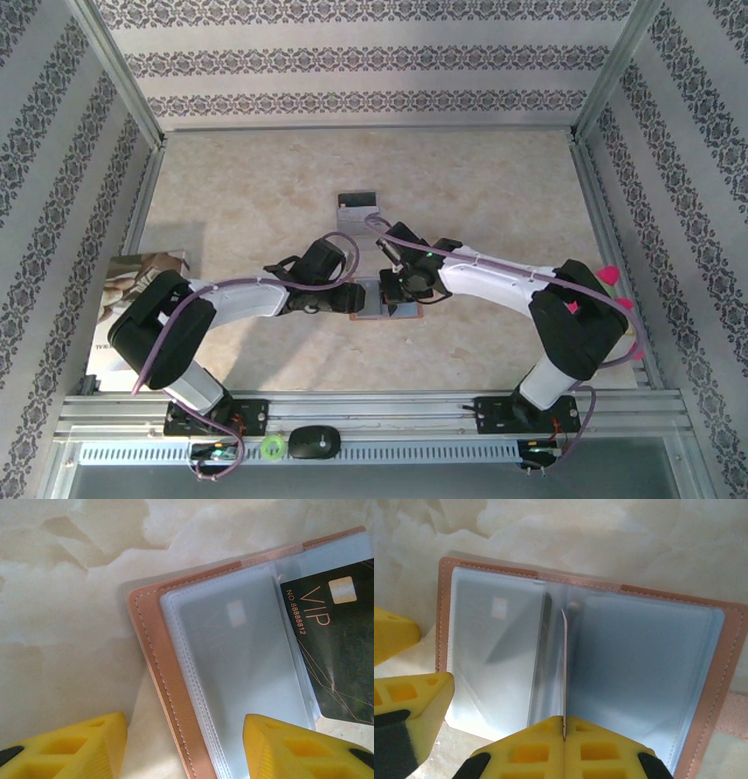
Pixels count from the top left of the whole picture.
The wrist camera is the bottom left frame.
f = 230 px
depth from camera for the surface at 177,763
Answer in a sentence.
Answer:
It's 0.107 metres away.
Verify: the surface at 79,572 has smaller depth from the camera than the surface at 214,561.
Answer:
yep
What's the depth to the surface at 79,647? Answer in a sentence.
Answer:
The camera is 0.088 metres from the surface at 79,647.
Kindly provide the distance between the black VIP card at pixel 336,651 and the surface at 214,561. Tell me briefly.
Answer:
0.069 metres
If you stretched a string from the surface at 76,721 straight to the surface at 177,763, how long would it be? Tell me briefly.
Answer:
Best guess: 0.050 metres.
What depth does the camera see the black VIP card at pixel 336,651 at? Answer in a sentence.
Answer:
That's 0.104 metres.
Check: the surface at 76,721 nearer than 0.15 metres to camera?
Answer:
yep
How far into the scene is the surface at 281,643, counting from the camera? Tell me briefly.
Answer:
0.118 metres.
